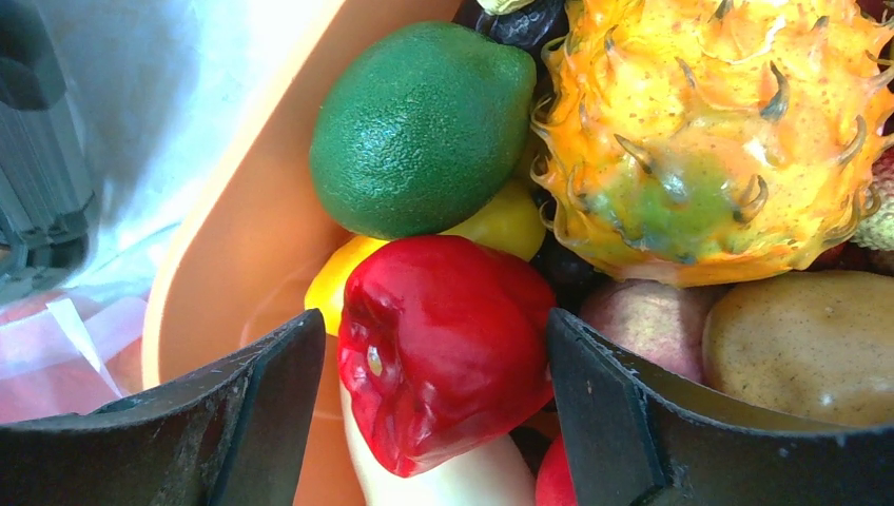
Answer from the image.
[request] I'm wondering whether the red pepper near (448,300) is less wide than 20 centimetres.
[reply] Yep
